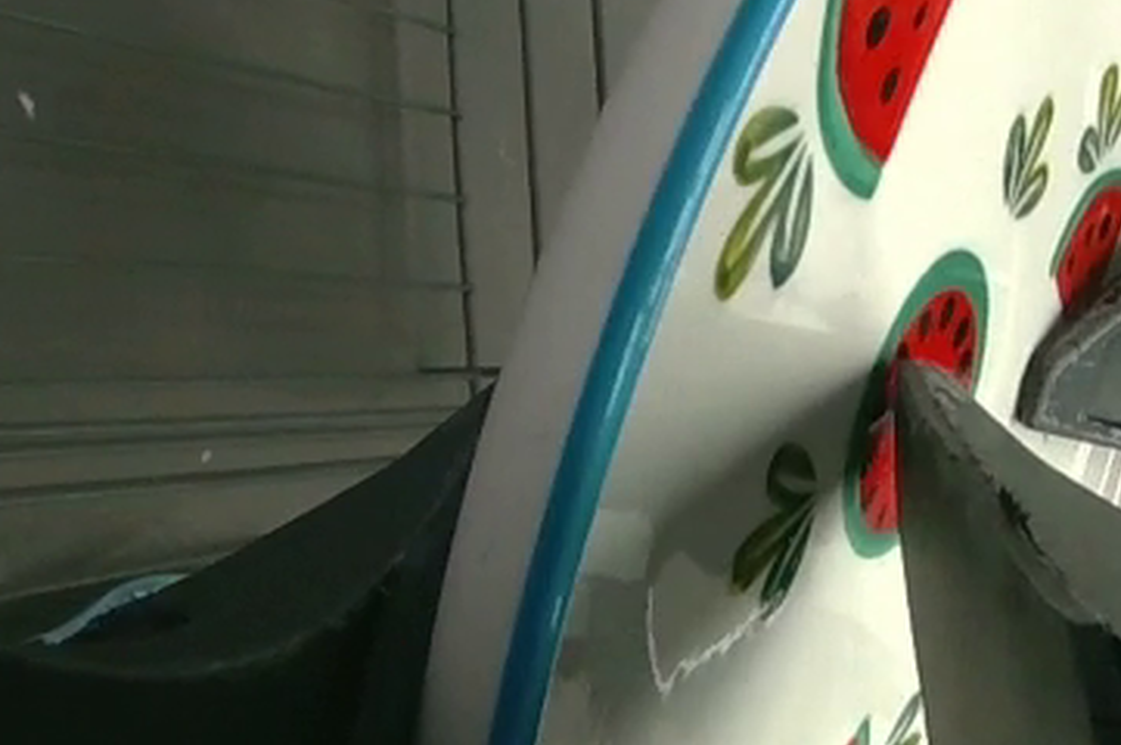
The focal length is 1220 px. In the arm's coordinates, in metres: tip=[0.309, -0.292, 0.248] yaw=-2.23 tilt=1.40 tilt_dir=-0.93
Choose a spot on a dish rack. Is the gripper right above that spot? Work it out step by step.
Dish rack: at (150, 113)
Going straight down, the gripper lands at: (722, 394)
Error right in the image ≈ 0.040 m, ignoring height (the point only appears left of the landing spot because of the viewpoint)
Error up in the image ≈ 0.123 m
Image right, in the arm's axes = (cos(yaw), sin(yaw)) = (cos(-2.23), sin(-2.23)) = (-0.612, -0.790)
Image up, in the arm's axes = (-sin(yaw), cos(yaw)) = (0.790, -0.612)
Move = error right × image right + error up × image up = 0.040 × (-0.612, -0.790) + 0.123 × (0.790, -0.612) = (0.073, -0.107) m
Goal = tip + move = (0.309, -0.292) + (0.073, -0.107) = (0.382, -0.399) m
Length of the move = √(0.073² + (-0.107)²) = 0.130 m
Lined up (within 0.02 m)? 0.130 ≥ 0.02, so no
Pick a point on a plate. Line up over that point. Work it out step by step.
Plate: at (942, 63)
Going straight down, the gripper lands at: (722, 394)
Error right in the image ≈ -0.006 m, ignoring height (the point only appears right of the landing spot because of the viewpoint)
Error up in the image ≈ 0.032 m
Image right, in the arm's axes = (cos(yaw), sin(yaw)) = (cos(-2.23), sin(-2.23)) = (-0.612, -0.790)
Image up, in the arm's axes = (-sin(yaw), cos(yaw)) = (0.790, -0.612)
Move = error right × image right + error up × image up = -0.006 × (-0.612, -0.790) + 0.032 × (0.790, -0.612) = (0.029, -0.015) m
Goal = tip + move = (0.309, -0.292) + (0.029, -0.015) = (0.338, -0.307) m
Length of the move = √(0.029² + (-0.015)²) = 0.033 m
Lined up already (within 0.02 m)? 0.033 ≥ 0.02, so no
